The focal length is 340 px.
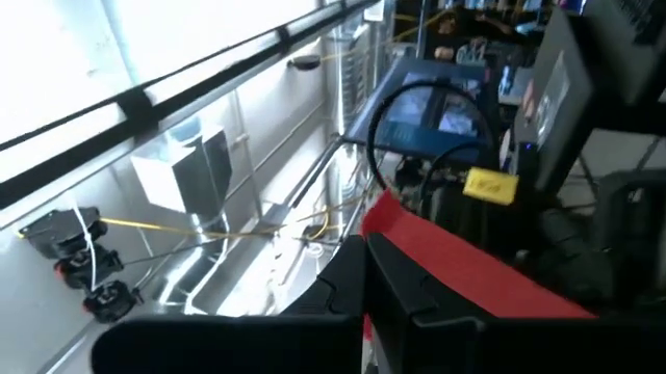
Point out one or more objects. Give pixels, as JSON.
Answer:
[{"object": "red strip", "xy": [457, 259]}]

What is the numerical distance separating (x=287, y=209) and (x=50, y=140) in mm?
2775

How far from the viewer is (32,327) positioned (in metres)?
1.726

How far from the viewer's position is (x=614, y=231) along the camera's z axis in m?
0.143

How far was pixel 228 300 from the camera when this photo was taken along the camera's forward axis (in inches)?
115.64

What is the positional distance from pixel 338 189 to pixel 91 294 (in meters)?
3.376

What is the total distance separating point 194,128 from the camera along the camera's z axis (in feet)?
6.715

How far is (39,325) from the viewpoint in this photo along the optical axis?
1751mm

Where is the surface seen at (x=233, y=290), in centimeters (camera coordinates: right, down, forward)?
(-91.1, 89.4, 299.9)

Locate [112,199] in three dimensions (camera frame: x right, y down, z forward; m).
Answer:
(-1.367, 0.059, 2.048)

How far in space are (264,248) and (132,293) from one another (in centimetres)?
140.8

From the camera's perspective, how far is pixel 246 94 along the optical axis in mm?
3022

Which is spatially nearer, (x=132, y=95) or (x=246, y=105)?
(x=132, y=95)

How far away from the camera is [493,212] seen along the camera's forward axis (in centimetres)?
23.4

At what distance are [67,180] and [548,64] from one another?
5.030 ft

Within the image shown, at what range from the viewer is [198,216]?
2.301m

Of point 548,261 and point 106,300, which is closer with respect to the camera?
point 548,261

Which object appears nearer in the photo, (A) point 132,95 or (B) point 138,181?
(A) point 132,95
